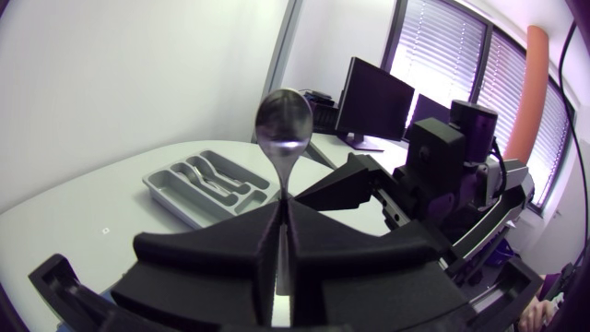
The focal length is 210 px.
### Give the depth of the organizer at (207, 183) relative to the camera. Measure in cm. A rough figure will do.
Somewhere near 60 cm.

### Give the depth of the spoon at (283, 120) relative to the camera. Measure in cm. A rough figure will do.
Somewhere near 10 cm.

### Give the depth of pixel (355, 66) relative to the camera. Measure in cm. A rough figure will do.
Somewhere near 108 cm.

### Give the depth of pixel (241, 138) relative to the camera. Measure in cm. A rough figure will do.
Somewhere near 127 cm.

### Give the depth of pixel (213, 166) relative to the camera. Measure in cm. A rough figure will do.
Somewhere near 68 cm.

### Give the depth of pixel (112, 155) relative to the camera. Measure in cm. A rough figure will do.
Somewhere near 53 cm.

